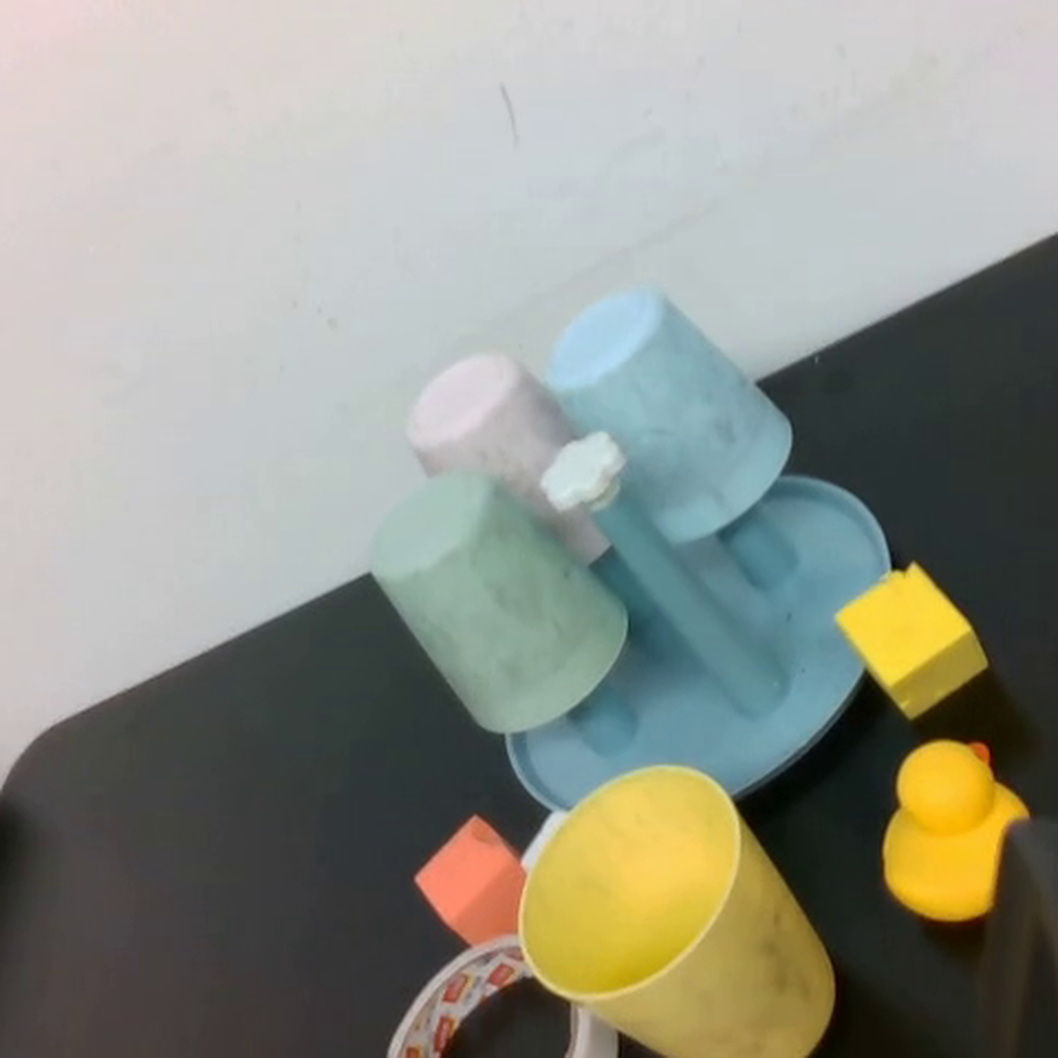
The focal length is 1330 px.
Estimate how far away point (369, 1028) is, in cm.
44.6
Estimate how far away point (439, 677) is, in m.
0.559
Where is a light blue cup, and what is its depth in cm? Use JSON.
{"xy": [638, 373], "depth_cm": 42.3}
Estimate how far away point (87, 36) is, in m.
0.488
